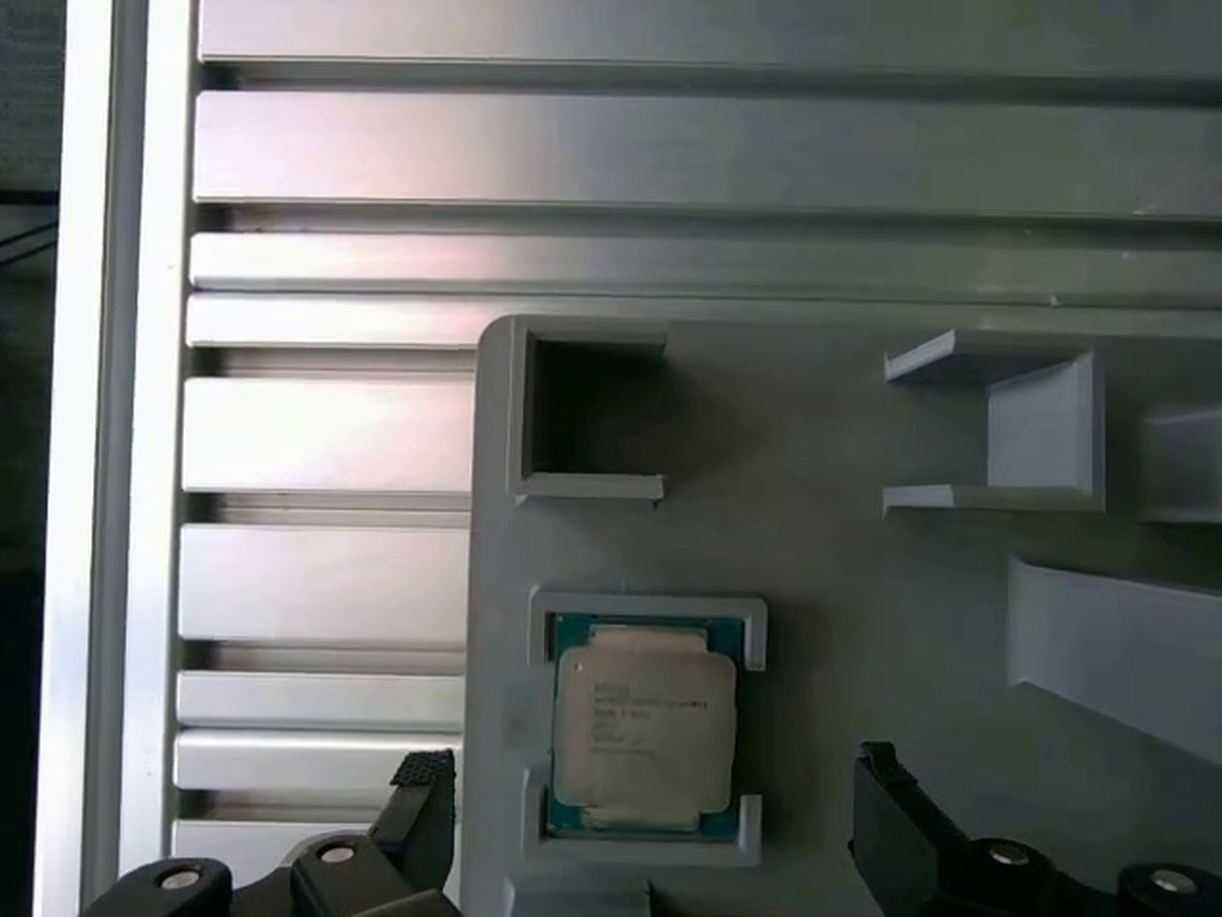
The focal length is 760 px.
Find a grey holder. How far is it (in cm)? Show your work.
Position in the image: (1041, 386)
Endpoints: (993, 334), (994, 508)
Size in pixels = √((994 − 993)² + (508 − 334)²) = 174 px
Real size ≈ 3.7 cm
Depth = focal length × real size ÷ size in pixels = 760 × 3.7 ÷ 174 = 16.2 cm
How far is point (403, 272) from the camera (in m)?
0.207
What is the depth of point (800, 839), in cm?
19.4
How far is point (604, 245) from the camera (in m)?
0.207
